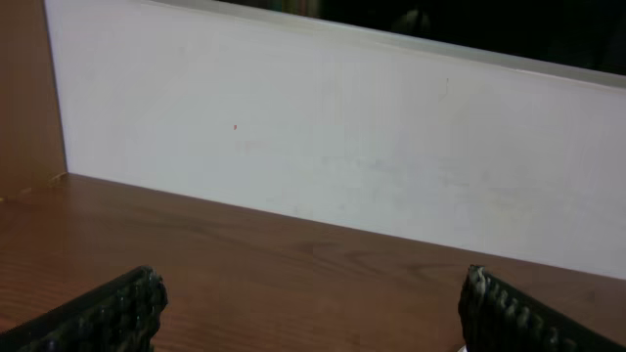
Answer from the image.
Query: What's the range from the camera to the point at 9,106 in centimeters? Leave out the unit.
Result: 52.9
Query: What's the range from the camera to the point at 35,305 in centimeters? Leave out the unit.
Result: 35.6
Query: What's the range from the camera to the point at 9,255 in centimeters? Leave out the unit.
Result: 41.4
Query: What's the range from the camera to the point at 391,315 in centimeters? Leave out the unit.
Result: 44.1
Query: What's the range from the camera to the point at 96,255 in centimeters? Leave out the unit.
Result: 44.1
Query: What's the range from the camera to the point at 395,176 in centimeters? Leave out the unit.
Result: 61.1
